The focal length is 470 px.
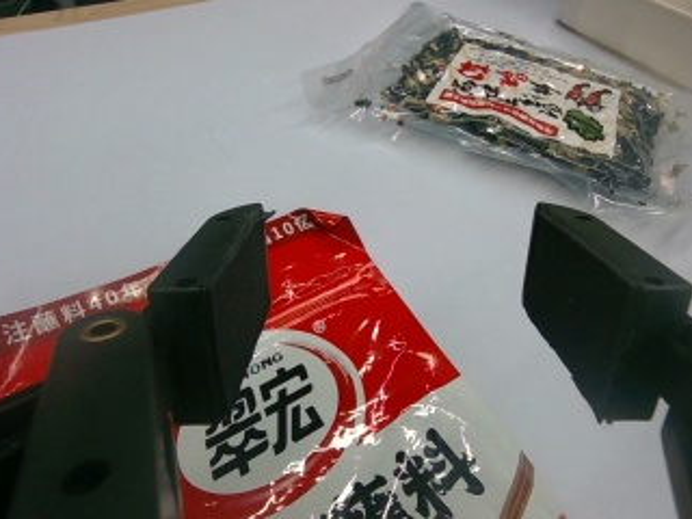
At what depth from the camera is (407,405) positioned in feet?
0.580

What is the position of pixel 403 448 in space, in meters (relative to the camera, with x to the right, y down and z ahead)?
(0.020, 0.067, 0.165)

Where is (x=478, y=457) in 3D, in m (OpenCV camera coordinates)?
(0.047, 0.070, 0.163)

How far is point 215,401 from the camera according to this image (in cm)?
8.1

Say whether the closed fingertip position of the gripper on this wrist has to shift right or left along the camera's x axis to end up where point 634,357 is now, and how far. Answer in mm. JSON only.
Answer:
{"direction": "right", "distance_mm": 39}

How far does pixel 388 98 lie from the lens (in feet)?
0.978

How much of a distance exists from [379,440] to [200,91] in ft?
0.822

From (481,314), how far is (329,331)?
0.070 m

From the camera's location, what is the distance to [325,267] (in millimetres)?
208

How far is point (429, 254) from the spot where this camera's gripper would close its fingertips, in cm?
12.9

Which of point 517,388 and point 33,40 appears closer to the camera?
point 517,388

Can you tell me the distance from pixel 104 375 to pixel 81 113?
0.274 m

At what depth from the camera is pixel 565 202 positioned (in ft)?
0.873

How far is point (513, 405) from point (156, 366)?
0.153 m

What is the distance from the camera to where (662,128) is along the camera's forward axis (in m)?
0.303

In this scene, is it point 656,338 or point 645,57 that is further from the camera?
point 645,57

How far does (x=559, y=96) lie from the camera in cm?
31.3

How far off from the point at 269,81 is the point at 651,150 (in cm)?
25.6

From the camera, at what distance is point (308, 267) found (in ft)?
0.677

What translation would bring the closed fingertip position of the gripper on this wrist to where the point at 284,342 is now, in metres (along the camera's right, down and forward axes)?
(-0.034, 0.038, 0.081)

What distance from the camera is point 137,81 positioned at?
12.38 inches

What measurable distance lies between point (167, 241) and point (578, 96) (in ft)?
0.925

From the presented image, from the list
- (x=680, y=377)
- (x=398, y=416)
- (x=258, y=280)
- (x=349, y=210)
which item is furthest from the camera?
(x=349, y=210)

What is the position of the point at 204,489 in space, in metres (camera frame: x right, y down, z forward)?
(-0.046, 0.075, 0.154)

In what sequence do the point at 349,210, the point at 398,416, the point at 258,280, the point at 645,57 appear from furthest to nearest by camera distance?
the point at 645,57 > the point at 349,210 > the point at 398,416 > the point at 258,280

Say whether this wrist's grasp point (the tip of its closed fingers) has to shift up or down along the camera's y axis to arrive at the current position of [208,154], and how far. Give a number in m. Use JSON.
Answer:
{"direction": "up", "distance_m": 0.055}

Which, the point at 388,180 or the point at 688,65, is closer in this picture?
the point at 388,180
